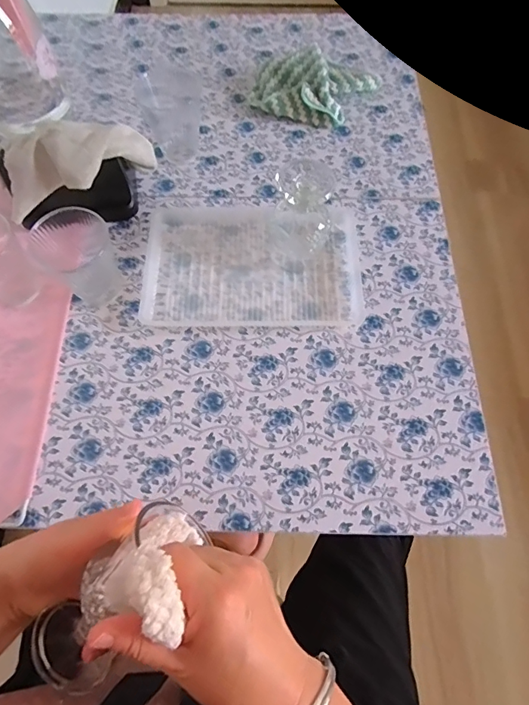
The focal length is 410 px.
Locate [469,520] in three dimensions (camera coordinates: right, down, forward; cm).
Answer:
(19.0, 15.6, 38.5)

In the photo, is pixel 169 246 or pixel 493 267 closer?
pixel 169 246

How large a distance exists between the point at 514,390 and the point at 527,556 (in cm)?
39.2

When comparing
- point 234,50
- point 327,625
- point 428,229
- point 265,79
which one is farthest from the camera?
point 234,50

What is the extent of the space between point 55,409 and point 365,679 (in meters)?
0.381

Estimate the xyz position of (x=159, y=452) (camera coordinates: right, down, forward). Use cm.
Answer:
(-10.3, 9.7, 40.4)

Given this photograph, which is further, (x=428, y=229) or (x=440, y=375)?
(x=428, y=229)

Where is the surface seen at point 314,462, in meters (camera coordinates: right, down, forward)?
(0.049, 0.107, 0.405)

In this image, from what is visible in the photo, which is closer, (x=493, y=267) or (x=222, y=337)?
(x=222, y=337)

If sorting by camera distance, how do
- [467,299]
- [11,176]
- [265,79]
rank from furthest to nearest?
1. [467,299]
2. [265,79]
3. [11,176]

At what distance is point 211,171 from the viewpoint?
0.554m

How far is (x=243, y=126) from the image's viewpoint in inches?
23.19

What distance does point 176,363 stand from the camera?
0.443 metres

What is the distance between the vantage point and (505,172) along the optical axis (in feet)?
4.469

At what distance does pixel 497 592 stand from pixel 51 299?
37.84 inches

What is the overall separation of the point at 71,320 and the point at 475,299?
1.110 meters

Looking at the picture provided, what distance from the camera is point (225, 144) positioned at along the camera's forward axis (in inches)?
22.57

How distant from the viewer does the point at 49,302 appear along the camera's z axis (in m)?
0.466

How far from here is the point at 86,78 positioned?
0.627 metres

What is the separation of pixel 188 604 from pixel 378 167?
54.7 cm

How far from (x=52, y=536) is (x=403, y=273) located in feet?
1.418

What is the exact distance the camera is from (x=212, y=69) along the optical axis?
0.639 m

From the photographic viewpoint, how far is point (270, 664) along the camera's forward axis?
0.711ft
